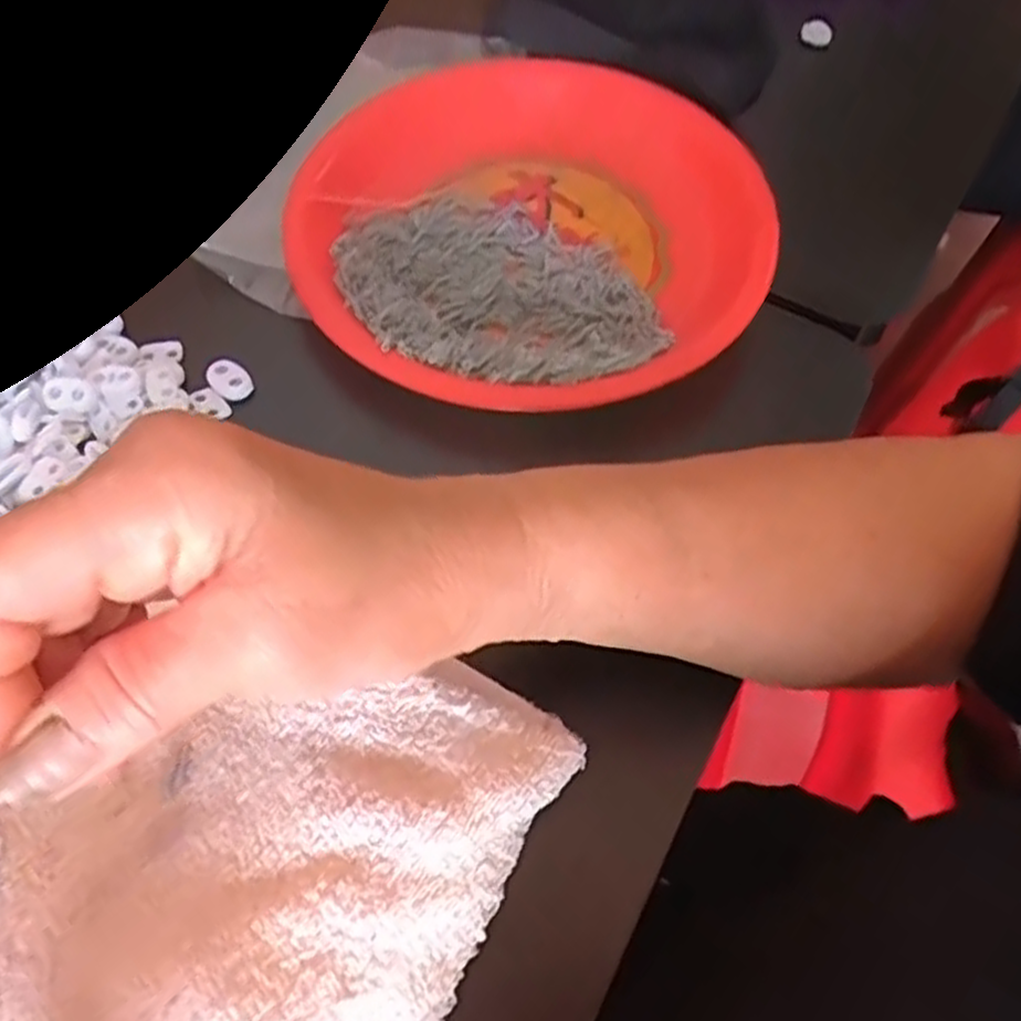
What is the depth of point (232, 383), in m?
0.353
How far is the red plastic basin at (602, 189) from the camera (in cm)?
39.7
